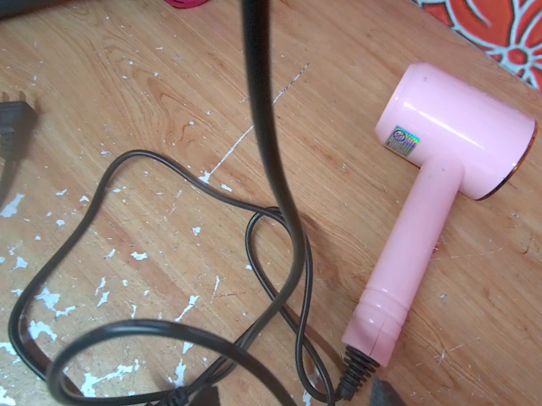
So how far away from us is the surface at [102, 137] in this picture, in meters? 0.287 meters
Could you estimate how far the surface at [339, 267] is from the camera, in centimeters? 25.0 centimeters
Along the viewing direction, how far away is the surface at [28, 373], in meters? 0.207 meters
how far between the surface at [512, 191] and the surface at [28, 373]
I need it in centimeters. 42.5 centimeters
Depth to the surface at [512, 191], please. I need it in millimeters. 296 millimeters
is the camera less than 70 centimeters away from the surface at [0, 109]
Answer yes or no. yes
